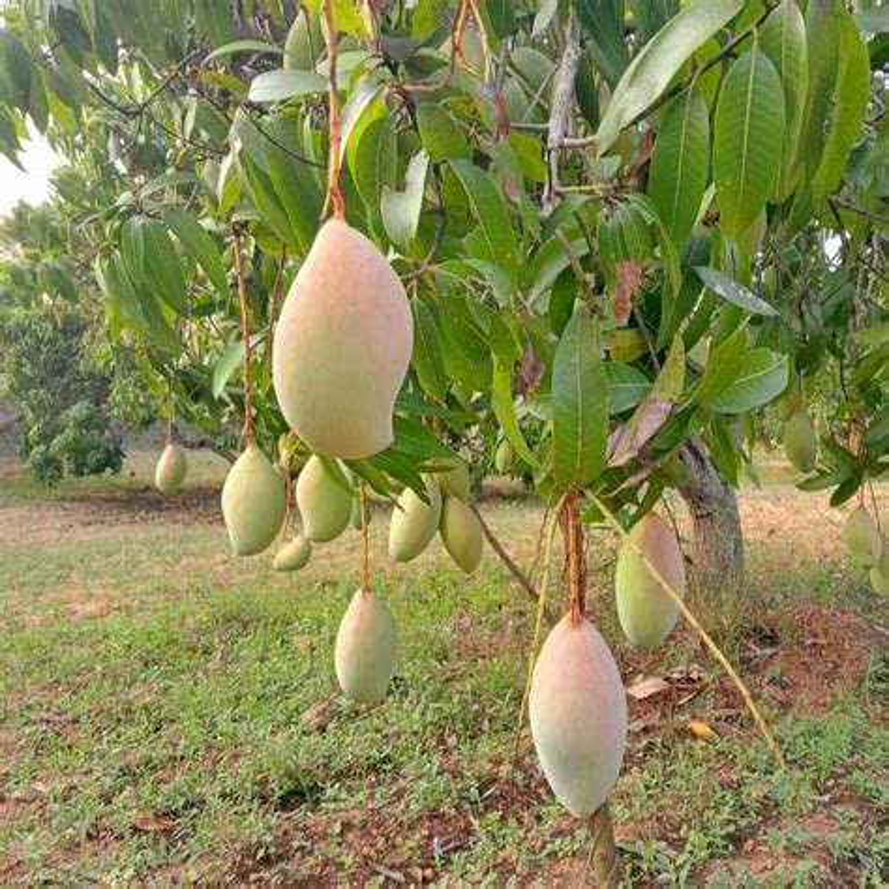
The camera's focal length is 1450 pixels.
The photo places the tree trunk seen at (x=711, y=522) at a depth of 450.5 centimeters.
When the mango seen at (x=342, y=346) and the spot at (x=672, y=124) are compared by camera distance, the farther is the spot at (x=672, y=124).
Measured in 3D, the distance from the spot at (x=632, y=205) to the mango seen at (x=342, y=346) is 34.8 centimeters.
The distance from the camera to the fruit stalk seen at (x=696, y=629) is 95.8 centimeters.
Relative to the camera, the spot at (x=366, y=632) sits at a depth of 171.6 centimeters.
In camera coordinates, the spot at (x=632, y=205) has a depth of 113.8 centimeters.
